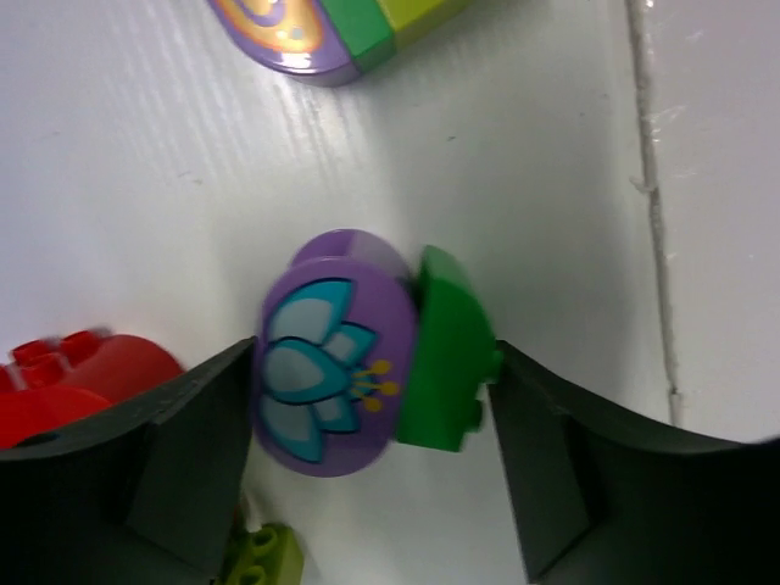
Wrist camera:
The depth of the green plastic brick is 11.3 cm.
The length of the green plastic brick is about 4.5 cm.
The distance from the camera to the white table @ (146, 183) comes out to 13.5 cm.
